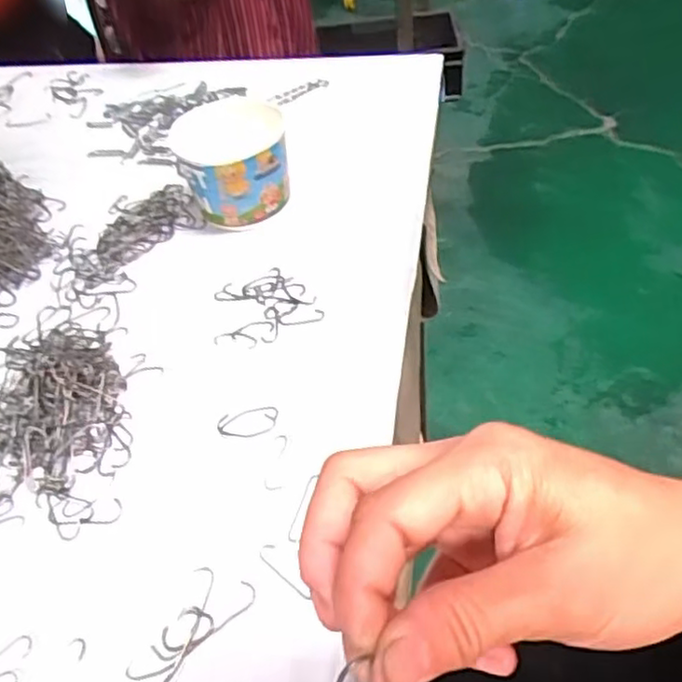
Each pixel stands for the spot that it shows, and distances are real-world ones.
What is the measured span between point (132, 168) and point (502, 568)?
580 mm

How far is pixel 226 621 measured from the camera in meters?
0.351

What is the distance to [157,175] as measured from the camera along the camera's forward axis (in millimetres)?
637

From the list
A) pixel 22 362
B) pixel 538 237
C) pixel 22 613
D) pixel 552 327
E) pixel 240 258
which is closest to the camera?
pixel 22 613

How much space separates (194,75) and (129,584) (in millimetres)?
580

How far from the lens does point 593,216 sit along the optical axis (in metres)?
1.691

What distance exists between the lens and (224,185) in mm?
530

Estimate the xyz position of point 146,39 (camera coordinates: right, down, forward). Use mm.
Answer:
(-242, -375, 841)

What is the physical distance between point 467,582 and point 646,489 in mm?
57

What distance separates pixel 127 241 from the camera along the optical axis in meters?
0.571

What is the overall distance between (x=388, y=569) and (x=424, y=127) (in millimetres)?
565

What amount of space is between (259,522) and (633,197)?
5.196 ft

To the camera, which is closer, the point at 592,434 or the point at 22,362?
the point at 22,362

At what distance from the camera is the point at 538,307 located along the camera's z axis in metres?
1.492

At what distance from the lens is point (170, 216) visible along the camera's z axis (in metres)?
0.590

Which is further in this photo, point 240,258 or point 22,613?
point 240,258

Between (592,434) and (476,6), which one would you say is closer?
(592,434)

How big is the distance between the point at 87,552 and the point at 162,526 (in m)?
0.045

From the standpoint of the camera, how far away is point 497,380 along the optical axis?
4.533 ft

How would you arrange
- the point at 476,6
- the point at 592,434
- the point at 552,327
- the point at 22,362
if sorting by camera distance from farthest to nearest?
the point at 476,6 > the point at 552,327 > the point at 592,434 > the point at 22,362

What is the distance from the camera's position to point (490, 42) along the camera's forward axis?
7.659 ft

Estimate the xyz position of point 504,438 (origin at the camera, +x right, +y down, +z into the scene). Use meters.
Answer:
(0.046, 0.028, 0.191)

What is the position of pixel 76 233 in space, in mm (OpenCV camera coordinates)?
(-231, -94, 592)
